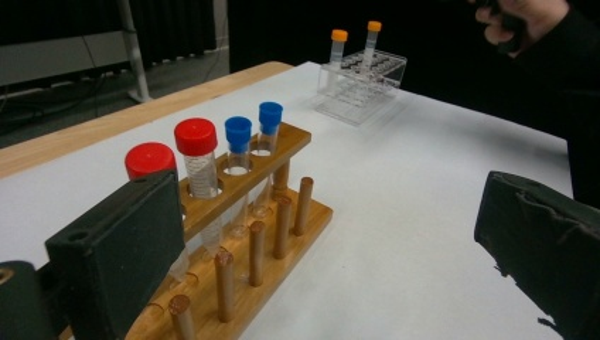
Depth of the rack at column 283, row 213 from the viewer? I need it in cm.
~21.1 centimetres
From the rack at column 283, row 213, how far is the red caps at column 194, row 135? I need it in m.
~0.085 metres
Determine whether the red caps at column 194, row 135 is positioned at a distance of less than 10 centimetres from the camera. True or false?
False
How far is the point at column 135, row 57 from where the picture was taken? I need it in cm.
~160.6 centimetres
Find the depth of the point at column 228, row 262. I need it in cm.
~16.5 centimetres
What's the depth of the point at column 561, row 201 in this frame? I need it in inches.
~2.6 inches
